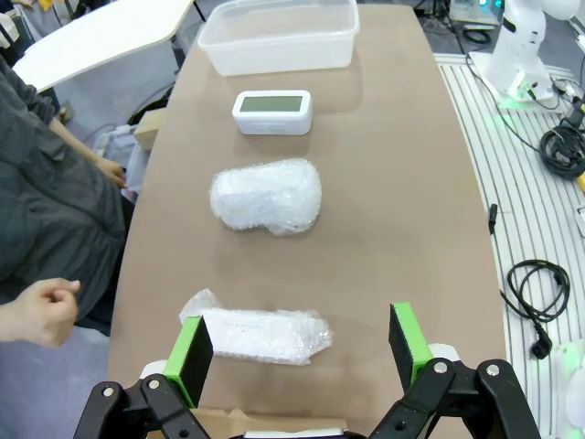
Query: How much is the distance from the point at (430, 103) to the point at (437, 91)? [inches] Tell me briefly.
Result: approx 1.8 inches
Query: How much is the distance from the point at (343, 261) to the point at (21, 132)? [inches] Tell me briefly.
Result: approx 22.2 inches
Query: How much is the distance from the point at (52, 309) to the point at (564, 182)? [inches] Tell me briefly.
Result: approx 39.7 inches
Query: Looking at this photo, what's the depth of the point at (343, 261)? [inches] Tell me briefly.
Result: About 18.4 inches.
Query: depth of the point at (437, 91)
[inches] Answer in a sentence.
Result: It's roughly 23.2 inches from the lens.
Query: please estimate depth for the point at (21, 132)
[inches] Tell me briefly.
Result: About 15.7 inches from the camera.
